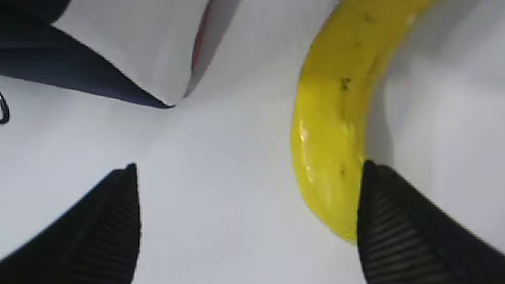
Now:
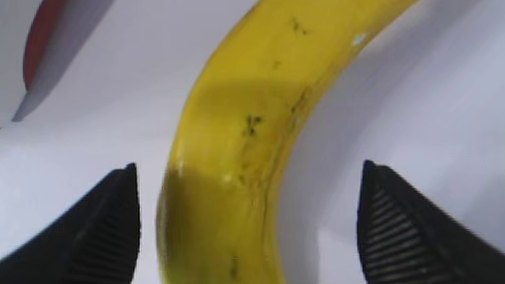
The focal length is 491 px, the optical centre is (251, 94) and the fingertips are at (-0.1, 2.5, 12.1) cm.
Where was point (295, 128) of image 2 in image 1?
[372, 82]
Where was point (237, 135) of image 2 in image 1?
[336, 91]
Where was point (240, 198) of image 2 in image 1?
[342, 128]
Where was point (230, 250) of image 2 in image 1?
[338, 160]
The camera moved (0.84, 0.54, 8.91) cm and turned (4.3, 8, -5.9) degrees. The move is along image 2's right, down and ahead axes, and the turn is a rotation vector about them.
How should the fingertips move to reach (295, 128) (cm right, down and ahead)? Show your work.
In image 1: (372, 82)
Lens distortion: small
With the camera's turn undone = (372, 82) rotated by (-4.3, -8, 5.9) degrees = (300, 127)
Disparity in x = 300 - 295 = 5 px, too small to triangulate
Depth ≈ 13.9 cm
Right of the camera = (x - centre x) · depth / focal length = (295 - 251) · 13.9 / 491 = 1.2 cm
Down from the camera = (y - centre y) · depth / focal length = (128 - 94) · 13.9 / 491 = 1.0 cm
From the fingertips = (right, down, depth) - fingertips = (1.2, 1.0, 13.9) - (-0.1, 2.5, 12.1) = (1.3, -1.5, 1.8) cm
Between the fingers? no
